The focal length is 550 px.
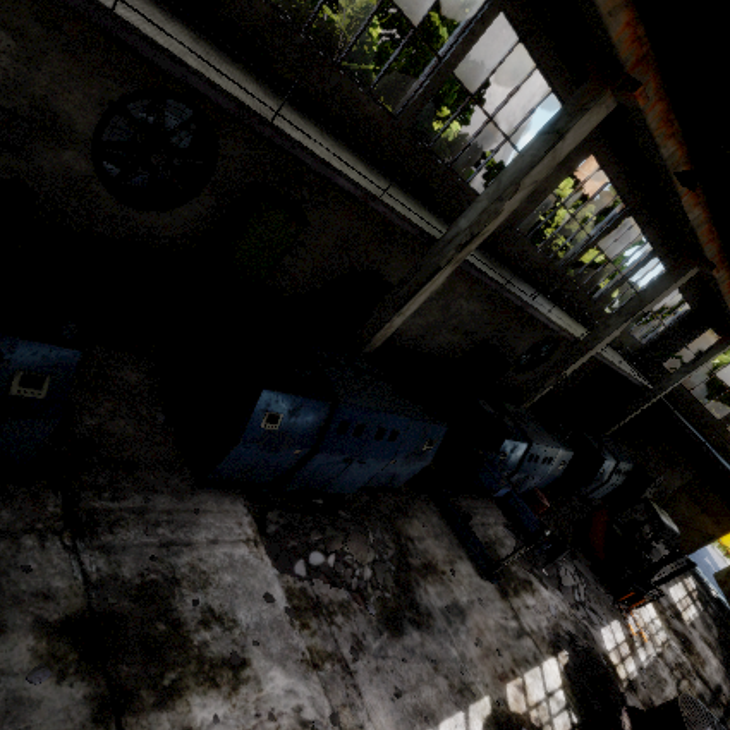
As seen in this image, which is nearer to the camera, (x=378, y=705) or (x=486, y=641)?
(x=378, y=705)

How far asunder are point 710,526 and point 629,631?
14411 millimetres

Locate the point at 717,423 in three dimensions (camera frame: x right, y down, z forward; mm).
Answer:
(16230, 2923, 27288)

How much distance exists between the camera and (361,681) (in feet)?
23.5

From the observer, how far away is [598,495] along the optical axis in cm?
2277

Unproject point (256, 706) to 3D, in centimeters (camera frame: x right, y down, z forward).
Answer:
(-123, 388, 578)

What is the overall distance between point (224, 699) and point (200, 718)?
0.37 metres

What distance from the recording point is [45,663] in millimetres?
4577

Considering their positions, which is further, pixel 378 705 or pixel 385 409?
pixel 385 409

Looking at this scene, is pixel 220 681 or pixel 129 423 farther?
pixel 129 423

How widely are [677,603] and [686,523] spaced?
799 cm

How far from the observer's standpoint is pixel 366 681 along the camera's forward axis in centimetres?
723

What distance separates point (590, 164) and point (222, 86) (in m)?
89.4

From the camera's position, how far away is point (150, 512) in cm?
667

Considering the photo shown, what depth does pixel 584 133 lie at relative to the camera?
10290mm

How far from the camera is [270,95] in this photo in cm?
931

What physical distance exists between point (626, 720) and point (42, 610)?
9896 millimetres

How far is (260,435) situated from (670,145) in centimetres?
993

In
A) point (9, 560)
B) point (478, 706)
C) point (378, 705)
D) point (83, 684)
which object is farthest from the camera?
point (478, 706)

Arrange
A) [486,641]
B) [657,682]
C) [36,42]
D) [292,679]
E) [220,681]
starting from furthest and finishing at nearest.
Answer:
[657,682] → [486,641] → [36,42] → [292,679] → [220,681]

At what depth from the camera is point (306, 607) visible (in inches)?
292

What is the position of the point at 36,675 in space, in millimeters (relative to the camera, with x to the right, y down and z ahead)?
(-2957, 2804, 4429)

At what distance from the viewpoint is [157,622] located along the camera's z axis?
5653mm
